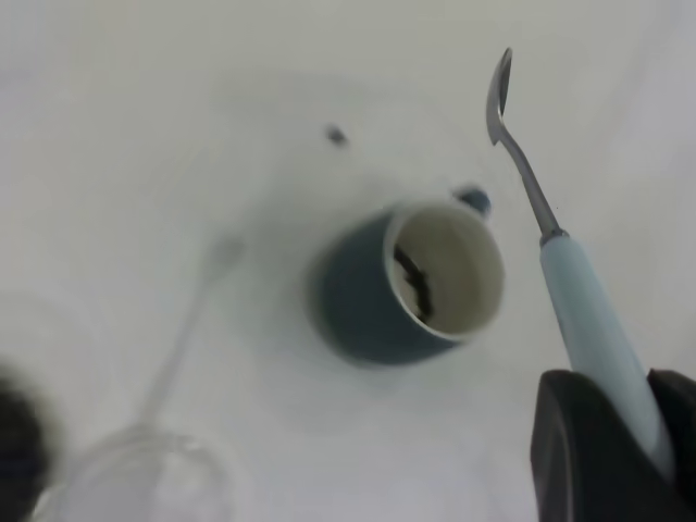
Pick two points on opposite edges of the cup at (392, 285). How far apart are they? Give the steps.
Physical span: about 12.3 cm
Edges: (317, 303), (501, 261)
Apparent span = sqrt((501 - 317)^2 + (303 - 261)^2) = 189 px
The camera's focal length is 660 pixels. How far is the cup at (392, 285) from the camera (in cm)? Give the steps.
Depth = focal length * physical span / apparent span = 660 * 12.3 / 189 = 43.0 cm
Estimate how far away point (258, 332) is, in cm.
41.4
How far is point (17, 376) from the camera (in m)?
0.351
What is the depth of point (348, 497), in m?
0.415
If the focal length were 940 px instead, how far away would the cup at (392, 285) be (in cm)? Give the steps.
Depth = focal length * physical span / apparent span = 940 * 12.3 / 189 = 61.2 cm
